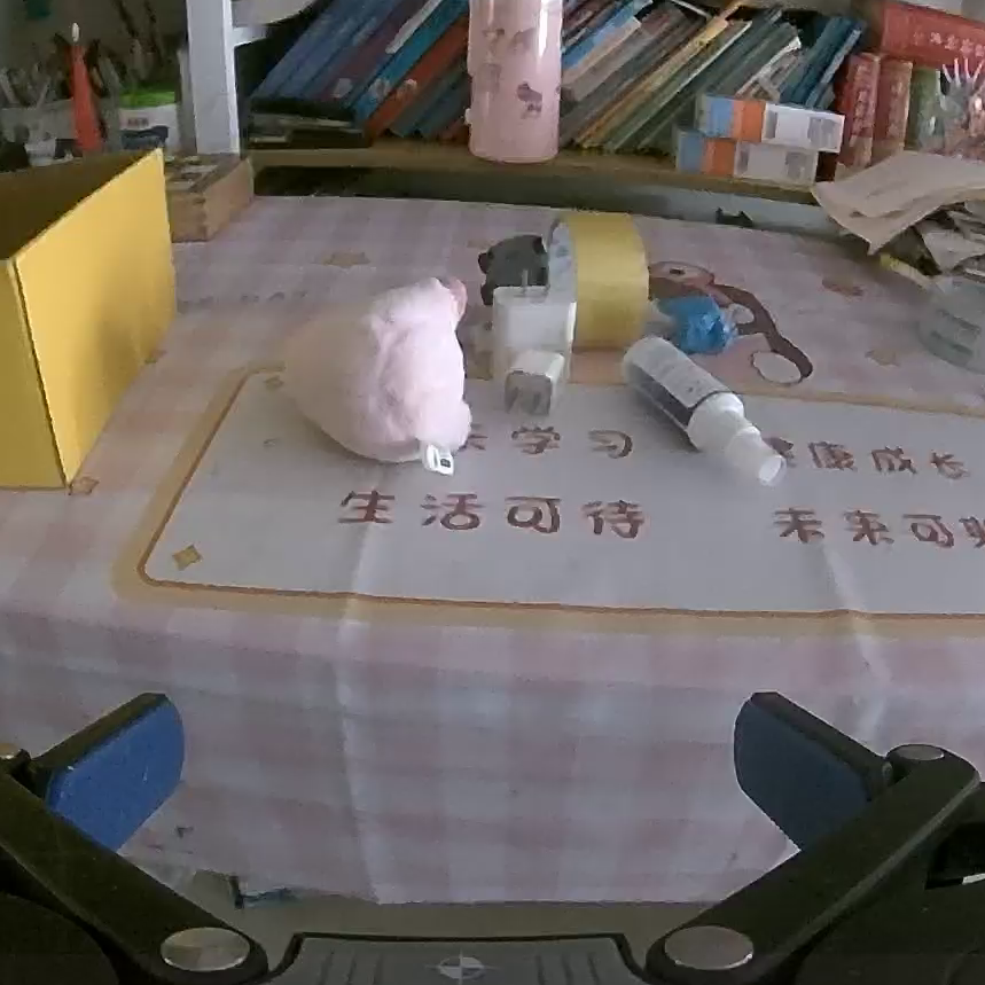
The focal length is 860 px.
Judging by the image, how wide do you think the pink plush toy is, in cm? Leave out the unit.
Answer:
8.9
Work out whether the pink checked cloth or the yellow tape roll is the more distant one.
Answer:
yellow tape roll
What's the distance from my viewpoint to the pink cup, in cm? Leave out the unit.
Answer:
70.9
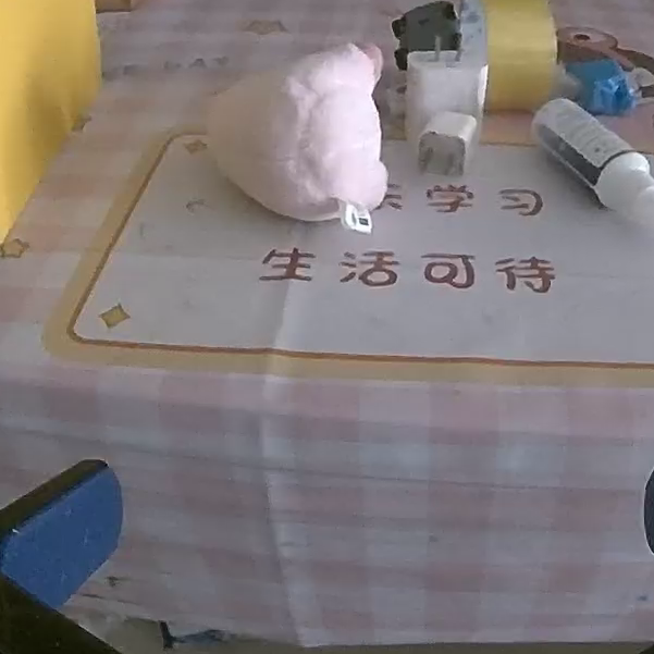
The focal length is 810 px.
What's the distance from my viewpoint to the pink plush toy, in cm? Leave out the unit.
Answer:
35.3
